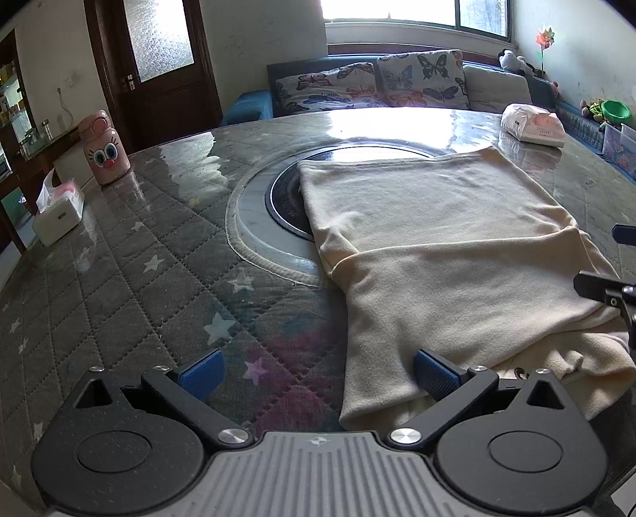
**Camera-to-point (127, 189) range?**
408 mm

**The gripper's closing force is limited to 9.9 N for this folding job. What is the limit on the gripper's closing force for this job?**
The closing force is limited to 9.9 N.

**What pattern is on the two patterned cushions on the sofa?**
They have a butterfly pattern.

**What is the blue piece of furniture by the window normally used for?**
Sitting or lounging.

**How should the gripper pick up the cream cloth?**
Pinch a raised fold or edge gently.

**The table at (131, 286) vs the cream garment at (445, 255): how much deeper into the scene is the first?**
41 mm

